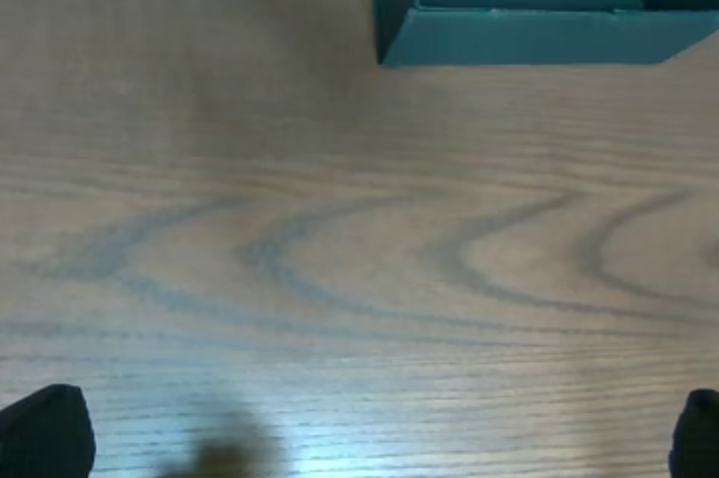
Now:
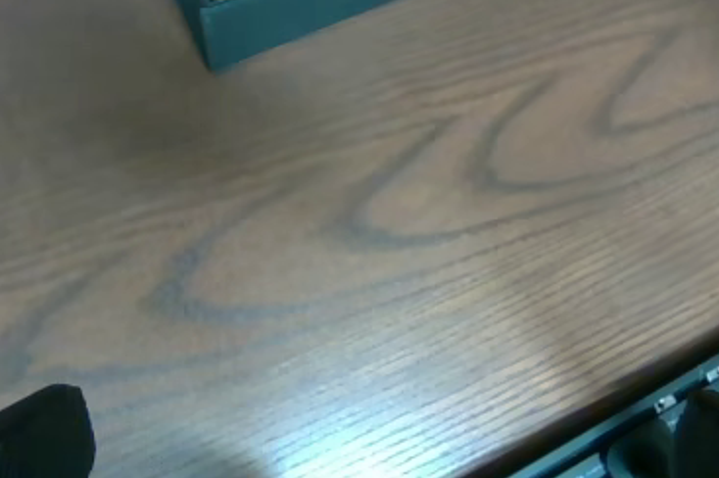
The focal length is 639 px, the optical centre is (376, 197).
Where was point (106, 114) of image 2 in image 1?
[273, 67]
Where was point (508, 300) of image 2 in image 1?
[569, 386]
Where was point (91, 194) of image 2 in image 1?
[232, 134]
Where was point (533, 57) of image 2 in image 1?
[678, 167]
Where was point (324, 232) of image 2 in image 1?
[425, 252]
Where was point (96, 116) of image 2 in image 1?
[264, 66]
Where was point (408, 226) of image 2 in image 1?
[503, 278]
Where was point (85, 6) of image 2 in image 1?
out of view
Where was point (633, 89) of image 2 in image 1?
out of view
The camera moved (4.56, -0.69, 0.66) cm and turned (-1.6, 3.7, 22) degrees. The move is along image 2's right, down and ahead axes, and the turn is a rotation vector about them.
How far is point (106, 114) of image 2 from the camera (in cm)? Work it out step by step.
In image 1: (273, 67)
Lens distortion: small
Without the rotation = (273, 67) rotated by (1.6, -3.7, -22) degrees = (185, 104)
Disparity in x = 185 - 106 = 79 px
Pixels from centre = 185 - 376 = -191 px
Depth = (focal length * move right - pixels from centre * move ahead) / disparity = (639 * 4.56 - (-191) * 0.66) / 79 = (2913.84 - (-126.06)) / 79 = 3039.9 / 79 = 38.5 cm
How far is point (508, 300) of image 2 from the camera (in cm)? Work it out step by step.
In image 1: (569, 386)
Lens distortion: small
Without the rotation = (569, 386) rotated by (1.6, -3.7, -22) degrees = (576, 288)
Disparity in x = 576 - 508 = 68 px
Pixels from centre = 576 - 376 = 200 px
Depth = (focal length * move right - pixels from centre * move ahead) / disparity = (639 * 4.56 - 200 * 0.66) / 68 = (2913.84 - 132) / 68 = 2781.84 / 68 = 40.9 cm
